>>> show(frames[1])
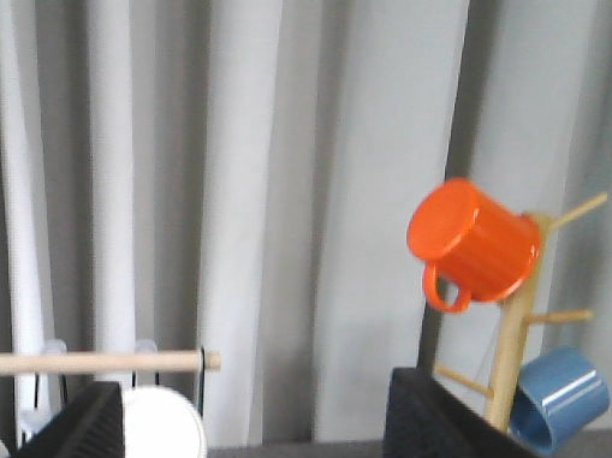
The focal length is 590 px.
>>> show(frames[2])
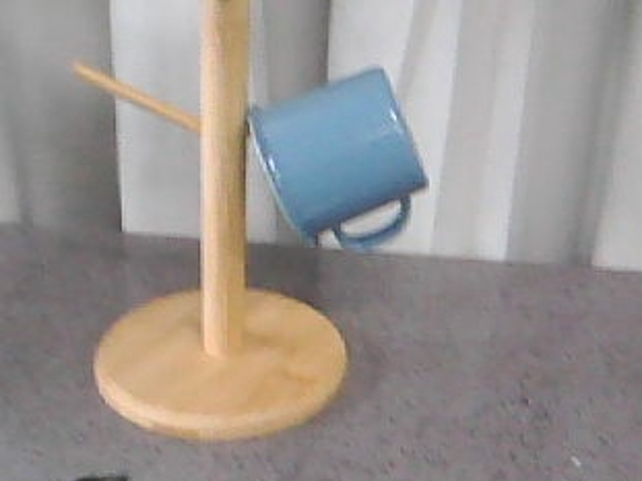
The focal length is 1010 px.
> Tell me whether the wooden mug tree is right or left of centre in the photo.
Left
